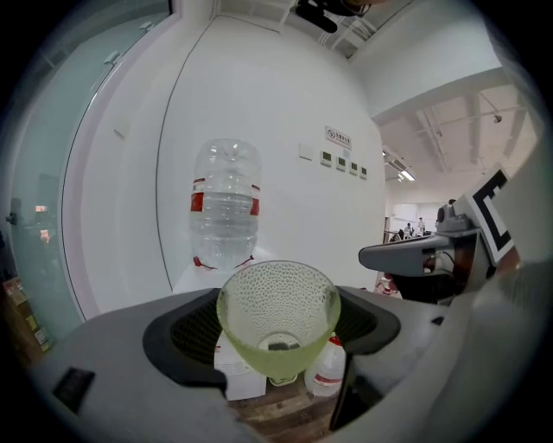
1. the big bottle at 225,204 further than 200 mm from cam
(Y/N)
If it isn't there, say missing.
Y
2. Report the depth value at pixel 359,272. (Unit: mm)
974
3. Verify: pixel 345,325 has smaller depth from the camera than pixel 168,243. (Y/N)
Y
